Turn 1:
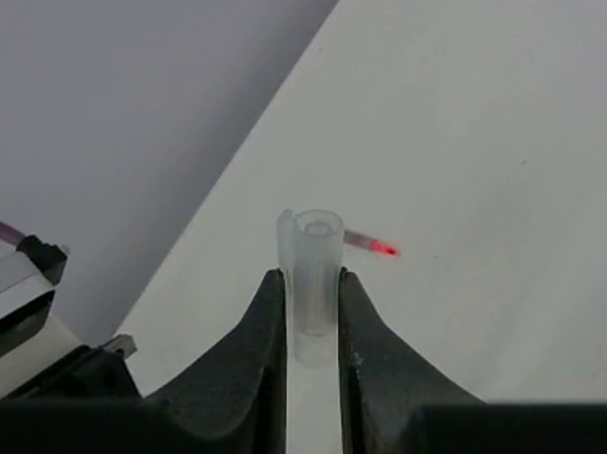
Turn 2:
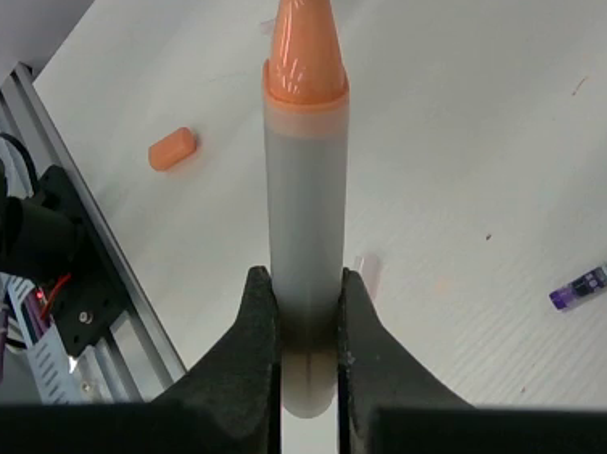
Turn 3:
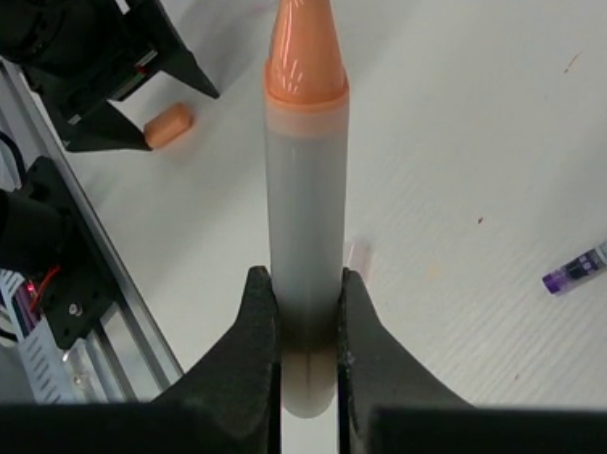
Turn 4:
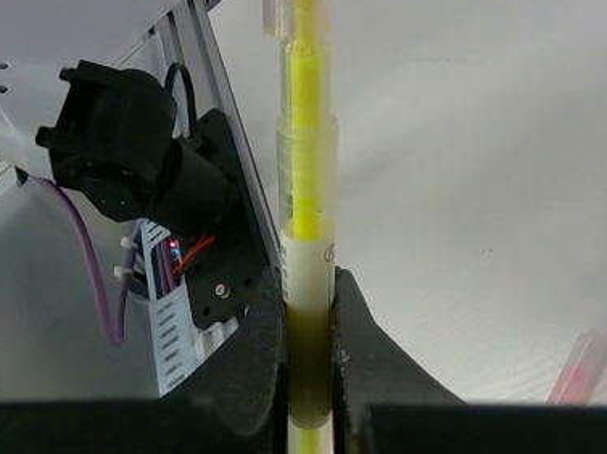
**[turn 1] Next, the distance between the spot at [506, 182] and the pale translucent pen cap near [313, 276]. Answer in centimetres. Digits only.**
39.5

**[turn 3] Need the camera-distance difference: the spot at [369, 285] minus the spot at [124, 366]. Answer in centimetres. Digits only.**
-10.4

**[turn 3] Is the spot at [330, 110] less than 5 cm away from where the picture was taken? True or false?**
false

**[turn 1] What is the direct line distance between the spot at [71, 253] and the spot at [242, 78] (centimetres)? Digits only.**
31.1

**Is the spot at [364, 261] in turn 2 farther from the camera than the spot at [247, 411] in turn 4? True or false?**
true

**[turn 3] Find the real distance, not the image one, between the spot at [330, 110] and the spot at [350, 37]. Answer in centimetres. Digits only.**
35.0

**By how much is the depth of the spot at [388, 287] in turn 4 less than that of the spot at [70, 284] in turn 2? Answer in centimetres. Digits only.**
14.8

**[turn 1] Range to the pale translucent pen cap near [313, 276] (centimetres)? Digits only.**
15.3

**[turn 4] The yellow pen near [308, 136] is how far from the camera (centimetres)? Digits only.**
9.8

